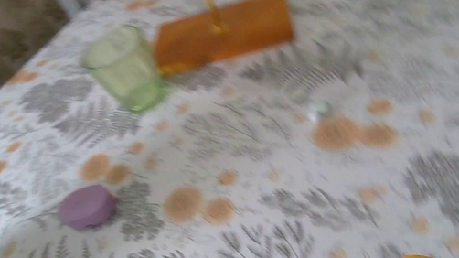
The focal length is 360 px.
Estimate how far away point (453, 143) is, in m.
0.321
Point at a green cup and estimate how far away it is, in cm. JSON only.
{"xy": [121, 62], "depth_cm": 41.4}
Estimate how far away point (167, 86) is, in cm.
50.7
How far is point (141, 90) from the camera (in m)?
0.456
